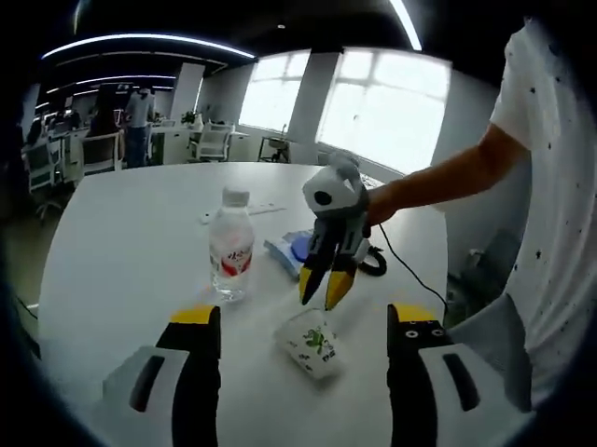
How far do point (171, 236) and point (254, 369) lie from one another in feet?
1.069

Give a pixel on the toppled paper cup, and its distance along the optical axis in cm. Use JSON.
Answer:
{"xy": [313, 344], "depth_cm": 18.9}

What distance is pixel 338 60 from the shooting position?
2.327m

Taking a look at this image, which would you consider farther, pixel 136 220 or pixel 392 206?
pixel 136 220

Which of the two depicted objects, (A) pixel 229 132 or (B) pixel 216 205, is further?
(A) pixel 229 132

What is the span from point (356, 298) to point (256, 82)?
15.711 feet

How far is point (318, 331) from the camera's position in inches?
7.99

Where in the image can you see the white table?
[122, 243]

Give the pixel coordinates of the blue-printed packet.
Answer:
(286,252)

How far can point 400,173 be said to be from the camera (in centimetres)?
224.2

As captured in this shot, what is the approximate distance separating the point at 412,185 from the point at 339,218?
0.139 meters

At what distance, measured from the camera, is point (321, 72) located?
256.6cm

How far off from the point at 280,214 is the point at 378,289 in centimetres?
35.7

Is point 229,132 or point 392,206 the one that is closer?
point 392,206

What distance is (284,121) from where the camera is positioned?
3.308 meters

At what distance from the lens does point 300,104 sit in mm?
2953

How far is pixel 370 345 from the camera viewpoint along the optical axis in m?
0.256

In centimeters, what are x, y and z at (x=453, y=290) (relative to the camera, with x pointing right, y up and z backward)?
(165.6, -76.2, -160.2)

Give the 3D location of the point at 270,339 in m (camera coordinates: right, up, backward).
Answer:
(-0.046, -0.165, -0.235)

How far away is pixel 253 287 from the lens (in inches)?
12.45
